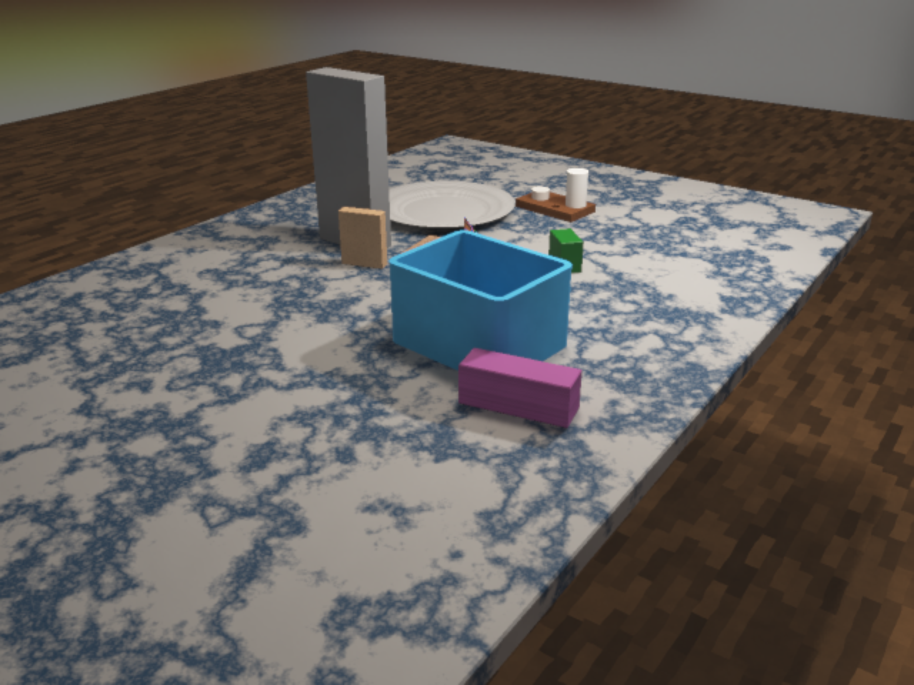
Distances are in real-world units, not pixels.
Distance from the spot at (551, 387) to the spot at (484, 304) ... 0.119 m
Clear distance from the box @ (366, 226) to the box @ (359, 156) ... 0.028 m
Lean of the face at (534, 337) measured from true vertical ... 0°
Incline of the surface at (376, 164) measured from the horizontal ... 90°
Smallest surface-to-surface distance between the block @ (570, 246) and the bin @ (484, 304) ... 0.158 m
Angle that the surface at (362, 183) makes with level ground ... 90°
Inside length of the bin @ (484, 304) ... 0.157 m
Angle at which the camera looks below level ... 28°
